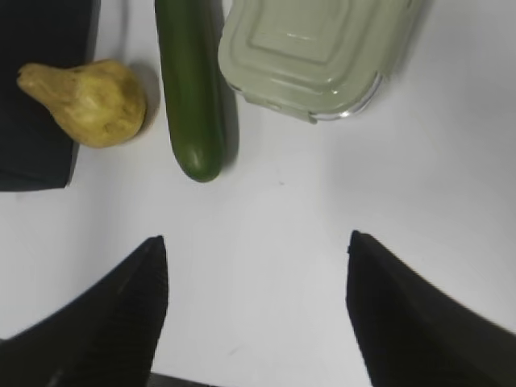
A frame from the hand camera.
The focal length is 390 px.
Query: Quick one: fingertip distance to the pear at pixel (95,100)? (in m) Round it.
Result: 0.22 metres away.
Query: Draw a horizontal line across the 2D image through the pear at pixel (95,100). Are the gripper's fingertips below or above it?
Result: The gripper's fingertips appear below the pear at pixel (95,100) in the 2D image.
